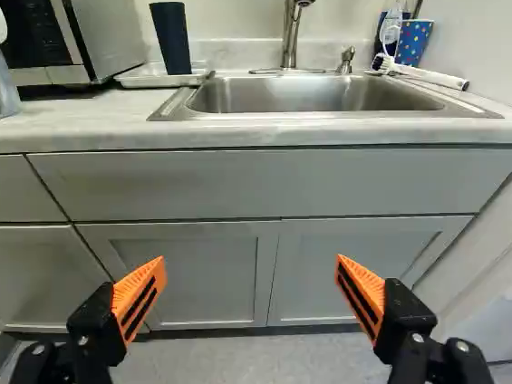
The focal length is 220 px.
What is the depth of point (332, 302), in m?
0.800
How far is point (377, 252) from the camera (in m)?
0.616
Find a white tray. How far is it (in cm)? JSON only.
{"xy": [142, 79], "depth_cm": 54.4}
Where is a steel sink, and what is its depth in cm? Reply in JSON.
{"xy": [312, 96], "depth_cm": 74.5}
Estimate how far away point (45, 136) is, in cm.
34.4
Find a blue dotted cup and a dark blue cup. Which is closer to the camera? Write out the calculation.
Blue dotted cup: pixel (412, 41), depth ≈ 64.7 cm
Dark blue cup: pixel (171, 37), depth ≈ 56.4 cm
Compare the depths: 56.4 < 64.7
Answer: dark blue cup
